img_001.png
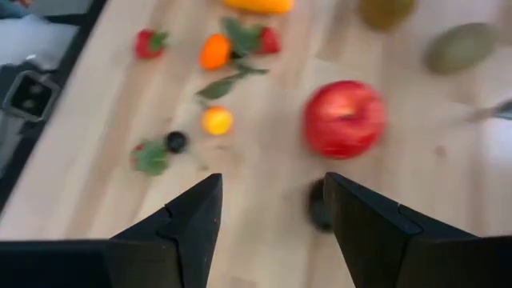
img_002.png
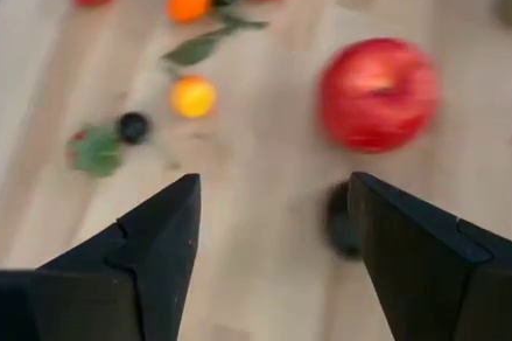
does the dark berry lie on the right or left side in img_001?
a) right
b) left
b
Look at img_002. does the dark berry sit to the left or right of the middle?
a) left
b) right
a
